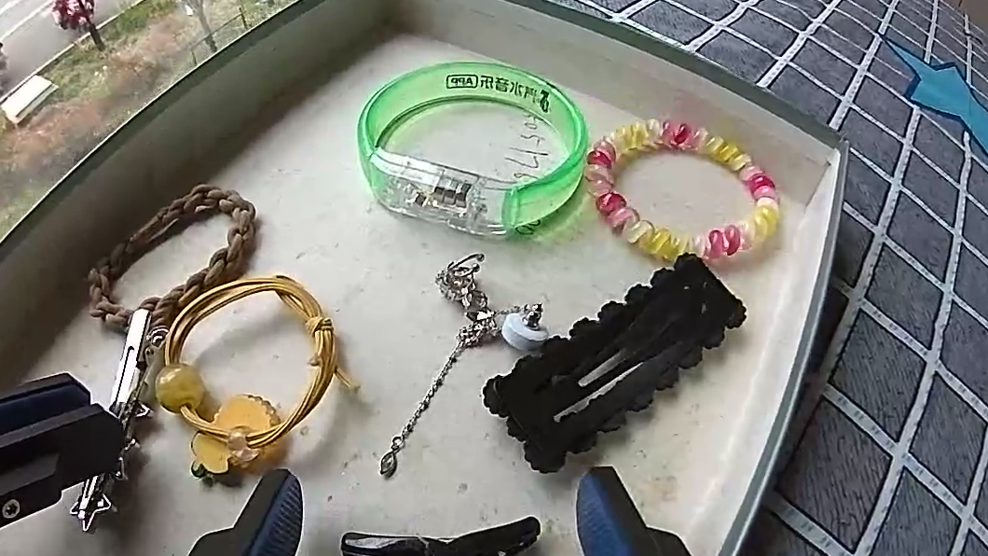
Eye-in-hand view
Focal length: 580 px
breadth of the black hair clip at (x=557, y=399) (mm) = 27
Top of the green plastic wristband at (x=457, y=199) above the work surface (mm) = 19
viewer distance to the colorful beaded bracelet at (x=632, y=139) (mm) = 185
